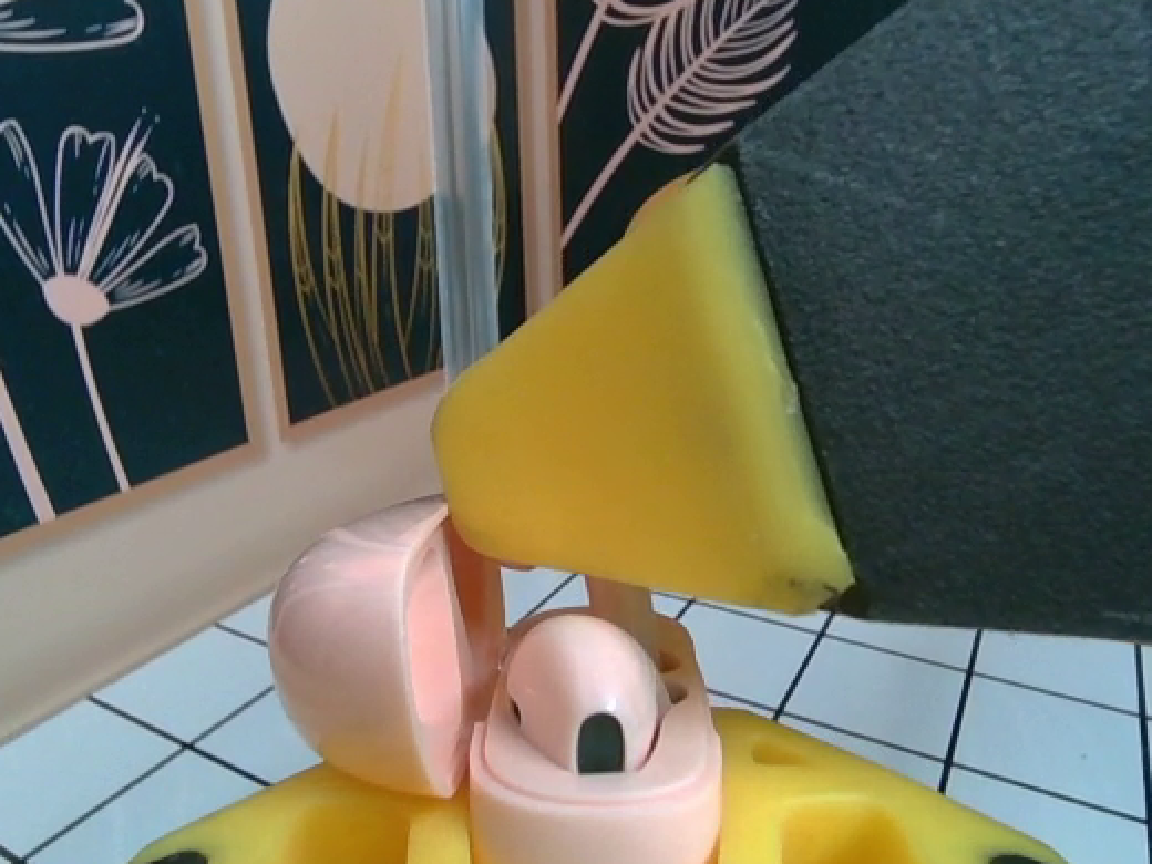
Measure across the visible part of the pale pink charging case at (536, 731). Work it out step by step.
True size ≈ 3.4 cm
Endpoints: (300, 731), (714, 731)
Size in pixels = 714 - 300 = 414 px
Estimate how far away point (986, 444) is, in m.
0.061
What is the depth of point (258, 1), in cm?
63.8
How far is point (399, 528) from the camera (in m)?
0.078
